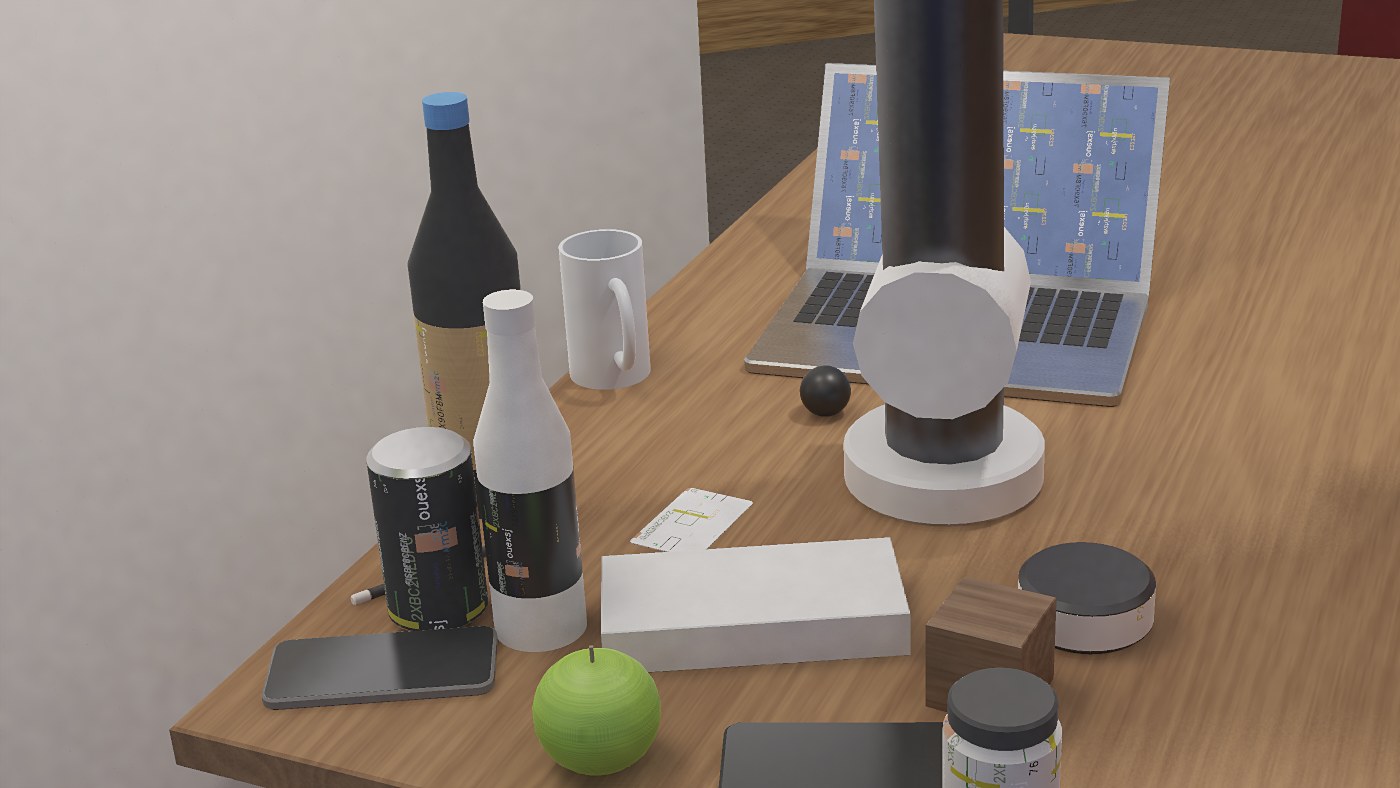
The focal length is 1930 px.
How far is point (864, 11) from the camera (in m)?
4.653
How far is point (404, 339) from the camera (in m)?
2.039
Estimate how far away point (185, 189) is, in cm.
167.5
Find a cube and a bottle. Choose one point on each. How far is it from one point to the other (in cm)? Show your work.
Cube: at (988, 635), depth ~ 111.1 cm
Bottle: at (527, 489), depth ~ 117.4 cm
Difference in the image plane ~ 28.3 cm
Depth difference = 117.4 - 111.1 = 6.3 cm
Distance = sqrt(difference in the image plane**2 + depth difference**2) = sqrt(28.3**2 + 6.3**2) = 29.0 cm
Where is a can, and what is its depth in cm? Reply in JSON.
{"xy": [1093, 595], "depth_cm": 118.8}
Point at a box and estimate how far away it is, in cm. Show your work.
Pixel: (755, 605)
Edges: (601, 615), (905, 596)
Size in the image = sqrt((905 - 601)**2 + (615 - 596)**2) = 305 px
Actual size ~ 19.0 cm
Distance = focal length * actual size / size in the image = 1930 * 19.0 / 305 = 120.2 cm
